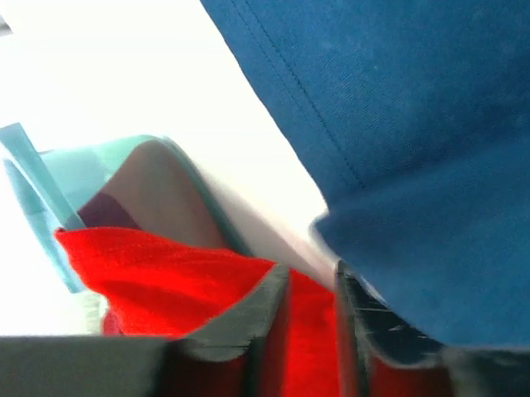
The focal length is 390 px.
For the fingertips to be even with the navy cloth at <448, 114>, the arm must advance 1.1 cm.
With respect to the gripper tips, the lateral displacement of the navy cloth at <448, 114> is 3.8 cm right.
